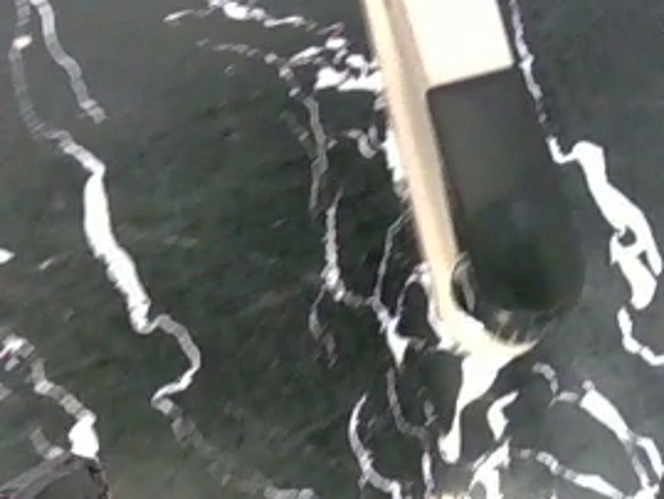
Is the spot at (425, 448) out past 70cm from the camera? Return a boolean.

False

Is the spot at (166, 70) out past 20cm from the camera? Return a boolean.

True

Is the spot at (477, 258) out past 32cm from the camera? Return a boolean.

False

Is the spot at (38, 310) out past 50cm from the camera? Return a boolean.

False

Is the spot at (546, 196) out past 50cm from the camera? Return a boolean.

False

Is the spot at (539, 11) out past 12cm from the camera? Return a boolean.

True

